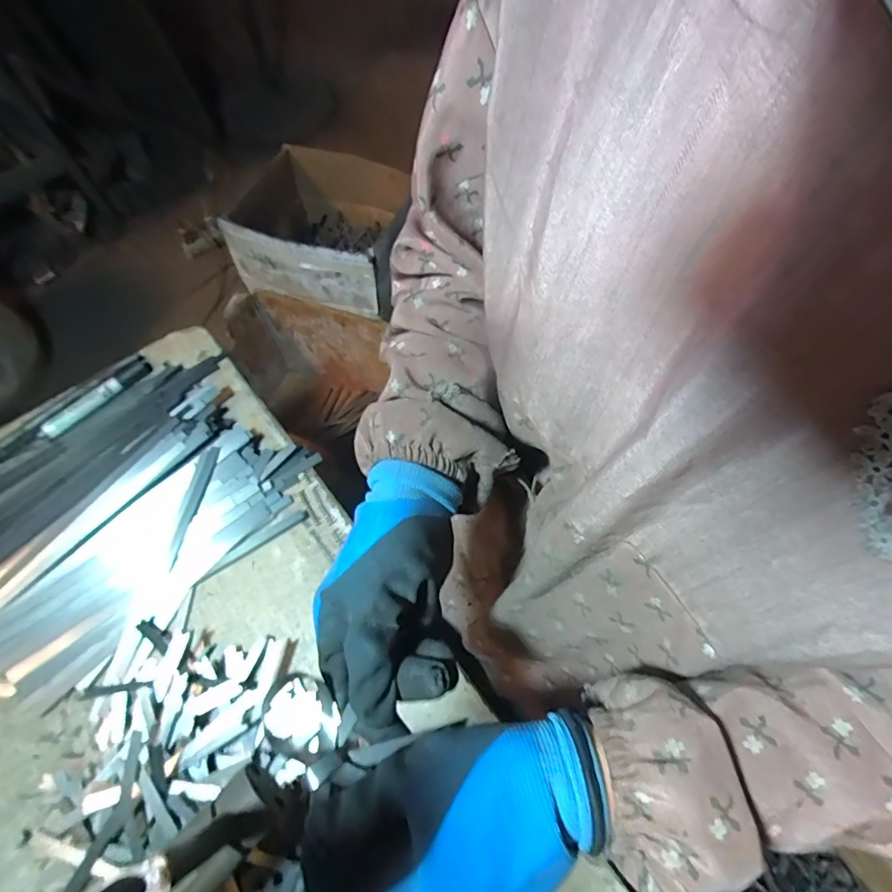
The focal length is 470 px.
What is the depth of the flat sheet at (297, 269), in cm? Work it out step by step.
Edge pixels: (217, 220), (378, 318)
Physical span ≈ 37.5 cm
Span in pixels = √((378 − 217)² + (318 − 220)²) = 188 px
Distance from the camera = focal length × physical span ÷ span in pixels = 470 × 37.5 ÷ 188 = 93.8 cm
